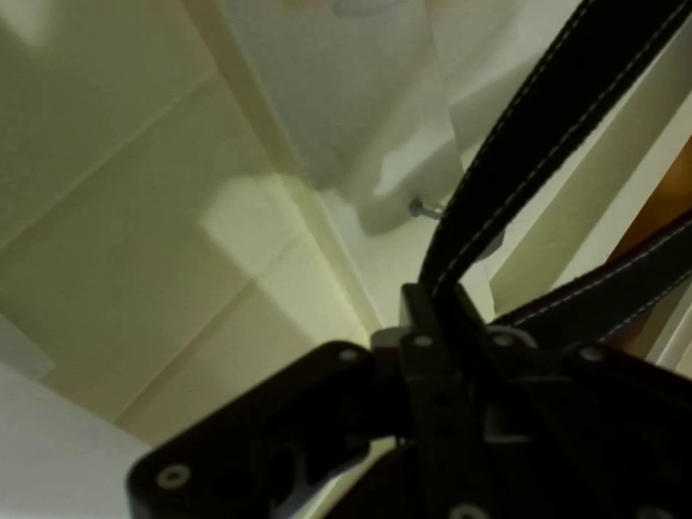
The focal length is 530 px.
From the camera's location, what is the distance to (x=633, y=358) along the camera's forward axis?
0.397 ft

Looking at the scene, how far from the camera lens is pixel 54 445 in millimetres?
201

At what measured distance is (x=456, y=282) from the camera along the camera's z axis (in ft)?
0.53

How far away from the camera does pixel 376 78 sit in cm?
22.1

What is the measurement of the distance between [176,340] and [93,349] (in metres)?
0.04

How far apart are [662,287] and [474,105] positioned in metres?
0.16

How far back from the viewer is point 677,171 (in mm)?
1568

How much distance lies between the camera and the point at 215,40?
0.18 meters

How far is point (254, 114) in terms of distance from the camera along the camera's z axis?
200 mm

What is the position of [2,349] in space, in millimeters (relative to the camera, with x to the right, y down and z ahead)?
(-114, 30, 173)

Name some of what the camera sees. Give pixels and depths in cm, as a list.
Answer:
- stitched black strap (553, 122): 14.3 cm

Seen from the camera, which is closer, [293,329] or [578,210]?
[293,329]

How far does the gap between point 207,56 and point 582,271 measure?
1.161ft

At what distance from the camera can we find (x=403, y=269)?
0.938 feet

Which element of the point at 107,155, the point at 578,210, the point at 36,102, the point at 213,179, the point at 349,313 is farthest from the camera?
the point at 578,210

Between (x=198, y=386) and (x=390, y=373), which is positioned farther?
(x=198, y=386)

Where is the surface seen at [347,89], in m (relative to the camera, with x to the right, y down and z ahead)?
(0.001, -0.068, 0.212)

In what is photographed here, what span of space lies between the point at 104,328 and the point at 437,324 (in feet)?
0.43
